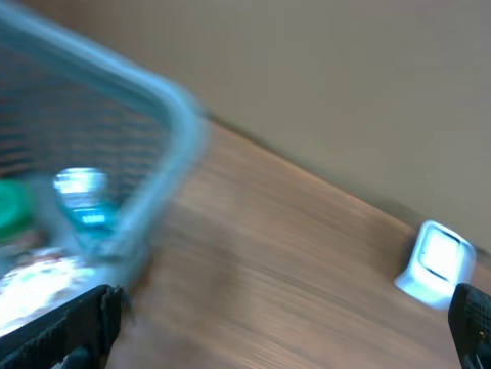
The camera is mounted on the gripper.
Q: If the gripper moves 19 cm in the direction it points, is it still short of the grey basket near (62, 108), or not?
A: yes
Q: The gripper needs to line up with the grey basket near (62, 108); what side-to-side move does that take?
A: left 25.1 cm
